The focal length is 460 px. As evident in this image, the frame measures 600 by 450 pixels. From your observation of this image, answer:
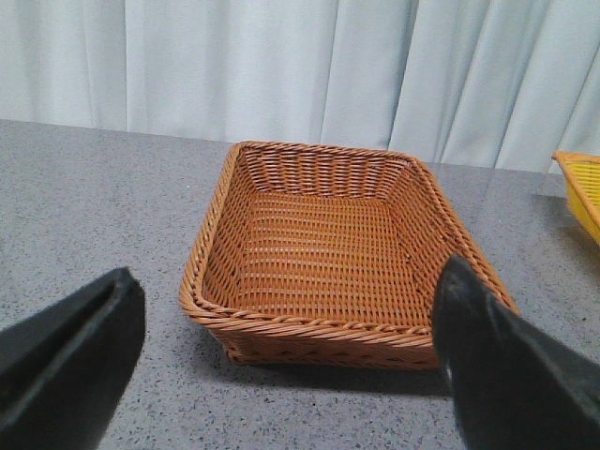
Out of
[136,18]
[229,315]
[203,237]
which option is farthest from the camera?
[136,18]

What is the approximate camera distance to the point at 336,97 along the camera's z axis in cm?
73.4

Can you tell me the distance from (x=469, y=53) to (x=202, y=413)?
63.1 cm

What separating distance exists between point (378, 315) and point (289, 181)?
0.246 m

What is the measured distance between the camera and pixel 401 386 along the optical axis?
346 millimetres

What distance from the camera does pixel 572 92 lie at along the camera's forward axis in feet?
2.403

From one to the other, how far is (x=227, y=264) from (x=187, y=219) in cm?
14.1

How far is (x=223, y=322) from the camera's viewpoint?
291 mm

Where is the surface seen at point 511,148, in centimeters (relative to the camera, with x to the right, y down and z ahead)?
(35.7, -9.4, 78.4)

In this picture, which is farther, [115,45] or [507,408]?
[115,45]

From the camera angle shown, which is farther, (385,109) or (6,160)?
(385,109)

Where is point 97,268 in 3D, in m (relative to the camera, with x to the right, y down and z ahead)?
(-0.190, 0.060, 0.433)

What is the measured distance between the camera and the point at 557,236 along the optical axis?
1.937 ft

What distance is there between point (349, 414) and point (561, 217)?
47.9 centimetres

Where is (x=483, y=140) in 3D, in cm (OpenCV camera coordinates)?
(31.0, -10.9, 78.4)

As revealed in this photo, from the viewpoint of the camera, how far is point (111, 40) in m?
0.694

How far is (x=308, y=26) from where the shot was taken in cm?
68.7

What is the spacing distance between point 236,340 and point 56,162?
45.0 centimetres

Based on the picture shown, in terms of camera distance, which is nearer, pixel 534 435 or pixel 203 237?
pixel 534 435

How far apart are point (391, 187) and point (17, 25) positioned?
593 millimetres

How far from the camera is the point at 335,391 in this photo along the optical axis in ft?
1.100

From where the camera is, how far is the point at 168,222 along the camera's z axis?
1.703 feet

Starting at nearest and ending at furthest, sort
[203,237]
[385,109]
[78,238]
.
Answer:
[203,237]
[78,238]
[385,109]
